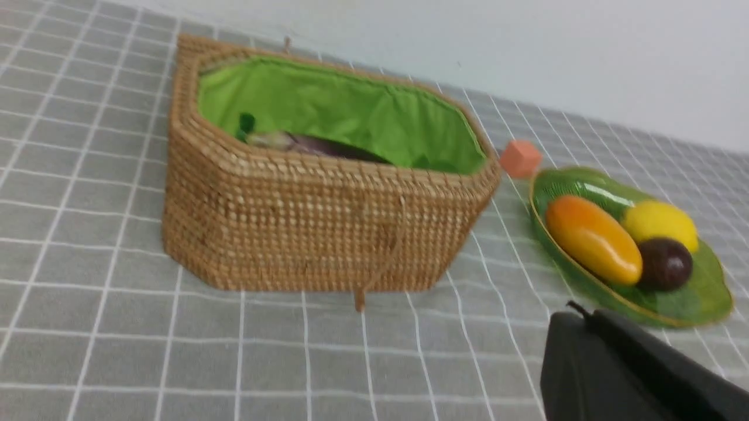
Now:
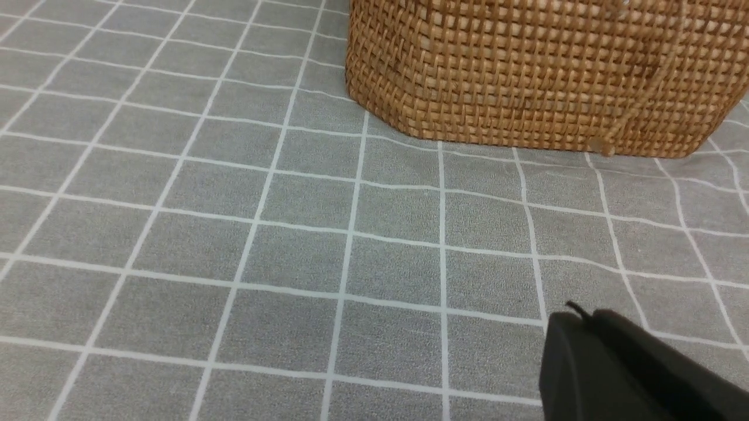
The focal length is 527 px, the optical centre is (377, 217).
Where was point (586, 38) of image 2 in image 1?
[344, 226]
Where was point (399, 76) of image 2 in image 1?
[206, 248]
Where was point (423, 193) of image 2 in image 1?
[225, 345]
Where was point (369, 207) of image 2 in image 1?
[179, 363]
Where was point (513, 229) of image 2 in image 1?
[294, 371]
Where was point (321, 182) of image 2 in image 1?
[138, 342]
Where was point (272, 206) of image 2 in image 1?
[93, 371]
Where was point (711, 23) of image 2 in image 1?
[425, 216]
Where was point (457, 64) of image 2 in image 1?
[252, 243]
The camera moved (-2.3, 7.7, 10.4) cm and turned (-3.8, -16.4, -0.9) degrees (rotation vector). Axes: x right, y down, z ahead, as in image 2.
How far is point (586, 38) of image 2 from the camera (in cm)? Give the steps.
Match in image 1: (344, 226)
Lens distortion: small
Corrected for the turn = (344, 226) rotated by (3.8, 16.4, 0.9) degrees = (497, 191)
Parallax in y = 191 - 38 = 153 px
Pixels from centre = 191 - 217 = -26 px
Depth = (focal length × move down - pixels from centre × move ahead) / parallax = (527 × 7.7 - (-26) × 10.4) / 153 = (4057.9 - (-270.4)) / 153 = 4328.3 / 153 = 28.3 cm
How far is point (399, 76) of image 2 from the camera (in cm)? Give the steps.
Match in image 1: (206, 248)
Lens distortion: small
Corrected for the turn = (206, 248) rotated by (3.8, 16.4, 0.9) degrees = (362, 211)
Parallax in y = 211 - 76 = 135 px
Pixels from centre = 211 - 217 = -6 px
Depth = (focal length × move down - pixels from centre × move ahead) / parallax = (527 × 7.7 - (-6) × 10.4) / 135 = (4057.9 - (-62.4)) / 135 = 4120.3 / 135 = 30.5 cm
